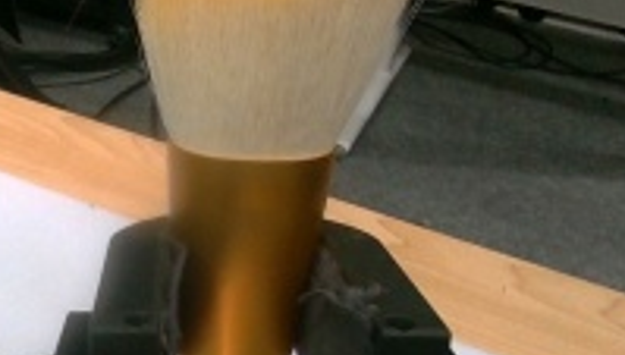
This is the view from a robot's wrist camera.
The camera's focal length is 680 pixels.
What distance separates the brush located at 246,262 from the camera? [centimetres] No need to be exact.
9 cm
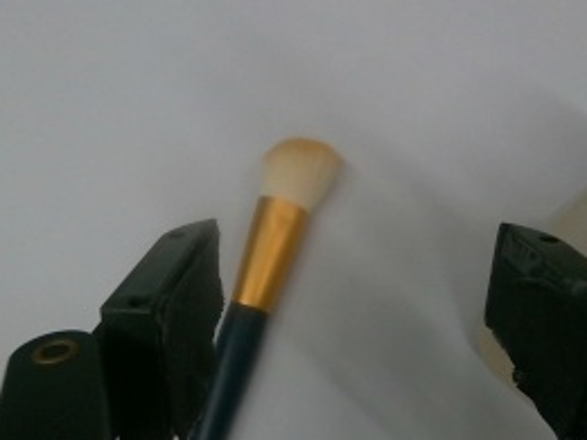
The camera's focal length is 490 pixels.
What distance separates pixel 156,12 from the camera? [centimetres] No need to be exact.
26 cm
